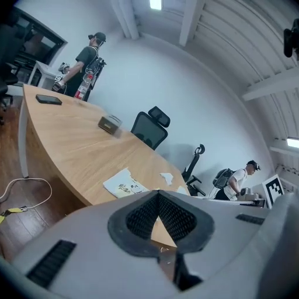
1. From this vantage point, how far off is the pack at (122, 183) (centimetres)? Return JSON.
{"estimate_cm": 25}
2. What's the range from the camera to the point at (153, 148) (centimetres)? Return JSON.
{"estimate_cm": 129}
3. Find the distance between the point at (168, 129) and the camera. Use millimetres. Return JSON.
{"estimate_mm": 1618}
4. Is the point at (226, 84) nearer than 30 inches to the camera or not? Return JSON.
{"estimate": false}
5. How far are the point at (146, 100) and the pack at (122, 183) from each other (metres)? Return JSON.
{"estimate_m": 1.65}
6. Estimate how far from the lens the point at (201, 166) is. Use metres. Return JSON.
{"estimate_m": 1.69}
